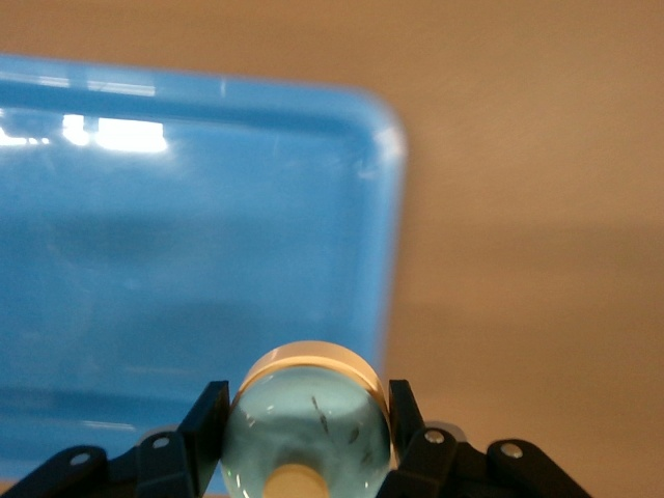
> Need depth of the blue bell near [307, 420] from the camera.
124 mm
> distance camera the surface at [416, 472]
93 mm
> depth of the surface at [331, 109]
226 mm
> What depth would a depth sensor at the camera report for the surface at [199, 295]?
272 mm
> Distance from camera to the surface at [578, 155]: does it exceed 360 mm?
no
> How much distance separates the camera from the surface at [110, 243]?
265 mm
